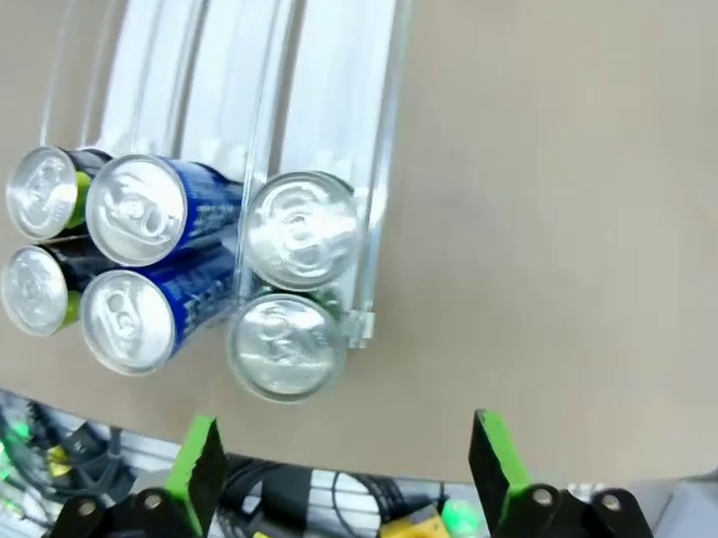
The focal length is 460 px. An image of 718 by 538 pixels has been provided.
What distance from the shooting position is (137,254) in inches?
7.49

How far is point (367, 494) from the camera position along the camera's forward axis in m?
0.53

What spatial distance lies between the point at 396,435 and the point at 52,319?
27.1 cm

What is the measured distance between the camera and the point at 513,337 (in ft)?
1.14

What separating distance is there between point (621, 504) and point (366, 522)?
0.53m

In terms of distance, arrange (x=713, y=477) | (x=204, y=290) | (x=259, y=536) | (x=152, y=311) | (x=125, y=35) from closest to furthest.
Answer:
(x=152, y=311)
(x=204, y=290)
(x=125, y=35)
(x=259, y=536)
(x=713, y=477)

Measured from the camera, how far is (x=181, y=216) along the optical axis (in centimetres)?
19.2

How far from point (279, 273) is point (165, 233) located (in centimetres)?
5.5

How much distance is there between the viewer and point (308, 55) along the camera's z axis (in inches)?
12.17

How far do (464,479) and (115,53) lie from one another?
46.8 centimetres

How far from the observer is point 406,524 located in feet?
1.58

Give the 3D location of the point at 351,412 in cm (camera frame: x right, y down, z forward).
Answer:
(-0.6, 11.5, 35.4)

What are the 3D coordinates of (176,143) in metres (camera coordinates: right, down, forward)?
(-0.135, -0.094, 0.315)

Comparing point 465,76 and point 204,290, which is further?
point 465,76

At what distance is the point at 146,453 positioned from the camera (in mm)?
516

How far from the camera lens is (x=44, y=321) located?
0.21 m

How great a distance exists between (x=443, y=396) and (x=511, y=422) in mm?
68

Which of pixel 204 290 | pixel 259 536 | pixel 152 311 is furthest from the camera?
pixel 259 536

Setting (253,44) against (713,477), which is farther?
(713,477)

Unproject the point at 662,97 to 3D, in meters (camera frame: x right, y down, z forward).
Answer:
(0.266, -0.153, 0.321)

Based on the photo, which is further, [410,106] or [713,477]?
[713,477]

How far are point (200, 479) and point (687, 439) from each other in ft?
1.59

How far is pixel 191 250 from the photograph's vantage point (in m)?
0.26
